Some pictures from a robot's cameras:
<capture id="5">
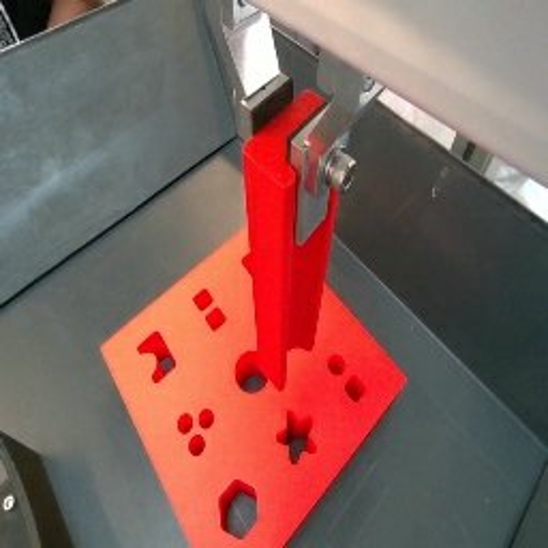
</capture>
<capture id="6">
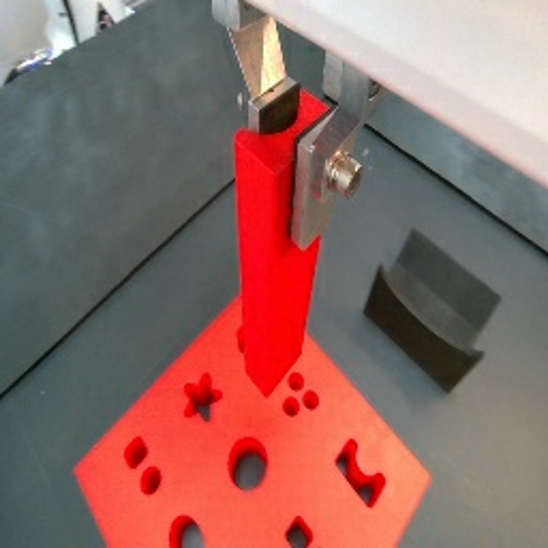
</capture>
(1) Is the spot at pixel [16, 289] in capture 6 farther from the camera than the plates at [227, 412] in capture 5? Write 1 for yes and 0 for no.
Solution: 1
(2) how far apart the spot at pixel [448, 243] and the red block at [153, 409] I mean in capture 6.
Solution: about 0.415 m
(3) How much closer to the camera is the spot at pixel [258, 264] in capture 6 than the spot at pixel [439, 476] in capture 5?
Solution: 0.179 m
